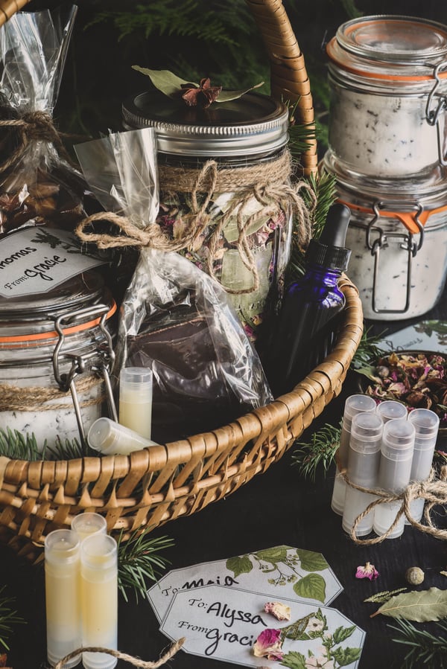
range to the clear plastic wrapper at pixel <171, 304> (inches): 23
estimated depth of the point at <172, 53> (inches): 31
depth of the mason jar at pixel <223, 190> (inches): 23
foreground pick, the point at <6, 497> vs the point at <258, 151>: point at <6, 497>
camera-to-handwritten gift tag at pixel <246, 621> distance (inches): 21
point-to-point distance the clear plastic wrapper at pixel <171, 304>–the mason jar at pixel <223, 190> (inches): 3
camera range to the silver mason jar lid at pixel <210, 124> (inches): 23
the point at <80, 350> distance to camera (inches): 22
